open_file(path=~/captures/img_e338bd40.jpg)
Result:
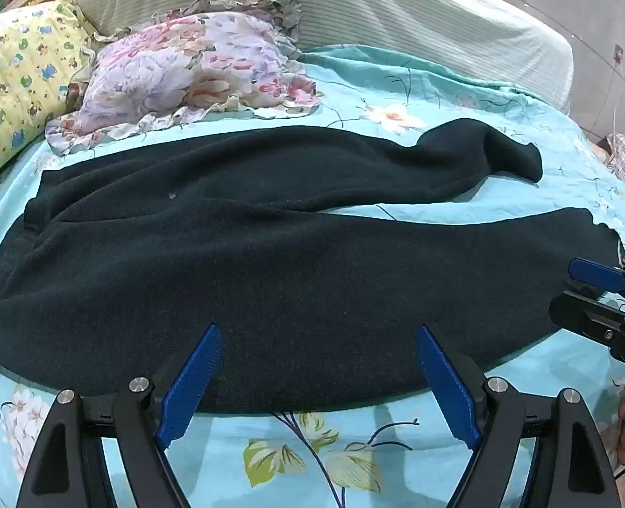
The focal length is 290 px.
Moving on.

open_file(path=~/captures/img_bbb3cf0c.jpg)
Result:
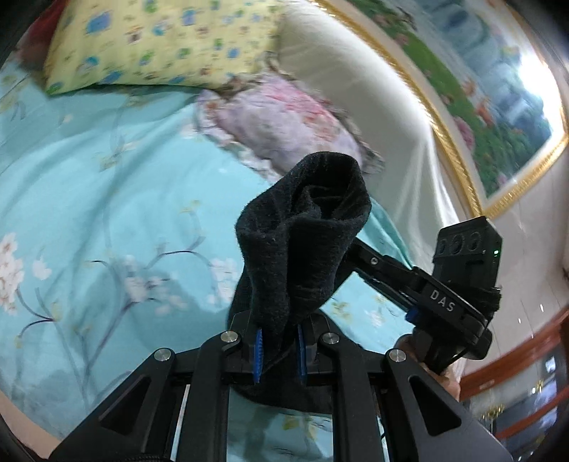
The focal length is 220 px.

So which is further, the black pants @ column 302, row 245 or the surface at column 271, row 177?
surface at column 271, row 177
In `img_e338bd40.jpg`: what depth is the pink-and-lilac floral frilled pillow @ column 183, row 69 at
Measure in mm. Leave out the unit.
350
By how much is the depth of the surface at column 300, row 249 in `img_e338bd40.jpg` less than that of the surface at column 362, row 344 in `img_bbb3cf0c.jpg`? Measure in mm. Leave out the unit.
189
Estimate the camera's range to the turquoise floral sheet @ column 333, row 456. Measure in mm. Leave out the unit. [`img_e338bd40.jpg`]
111
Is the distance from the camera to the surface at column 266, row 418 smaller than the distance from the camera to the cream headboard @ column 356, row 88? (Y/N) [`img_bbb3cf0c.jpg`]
Y.
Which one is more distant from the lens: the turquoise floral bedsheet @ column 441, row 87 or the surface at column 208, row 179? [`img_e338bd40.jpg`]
turquoise floral bedsheet @ column 441, row 87
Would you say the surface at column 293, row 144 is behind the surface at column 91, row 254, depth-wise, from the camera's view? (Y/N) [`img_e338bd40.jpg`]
Y.
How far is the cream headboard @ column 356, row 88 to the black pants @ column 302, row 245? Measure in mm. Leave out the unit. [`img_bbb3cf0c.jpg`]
578
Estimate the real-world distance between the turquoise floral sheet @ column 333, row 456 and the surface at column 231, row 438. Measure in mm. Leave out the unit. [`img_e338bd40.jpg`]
49
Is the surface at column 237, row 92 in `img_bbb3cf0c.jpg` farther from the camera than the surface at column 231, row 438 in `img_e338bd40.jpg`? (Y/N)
Y.
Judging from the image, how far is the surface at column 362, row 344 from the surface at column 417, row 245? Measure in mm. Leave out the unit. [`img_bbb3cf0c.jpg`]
558
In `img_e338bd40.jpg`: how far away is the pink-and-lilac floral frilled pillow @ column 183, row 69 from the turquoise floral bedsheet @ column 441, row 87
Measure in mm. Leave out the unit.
496
